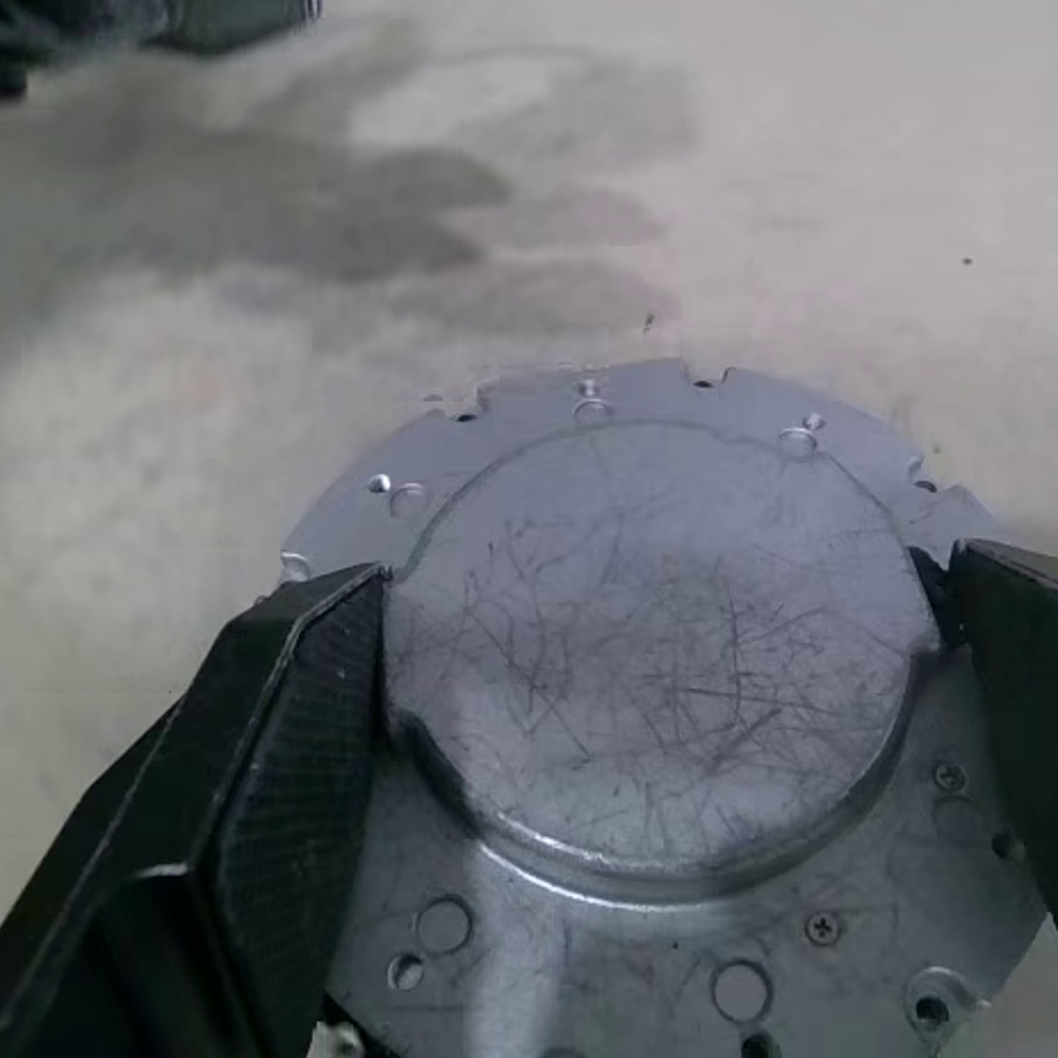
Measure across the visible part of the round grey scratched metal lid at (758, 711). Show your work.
Physical size ≈ 6.2 cm
Edge pixels: (383, 752), (975, 688)
Apparent size = √((975 - 383)² + (752 - 688)²) = 595 px
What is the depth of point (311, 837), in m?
0.073
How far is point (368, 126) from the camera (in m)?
0.286
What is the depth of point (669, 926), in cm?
7.9
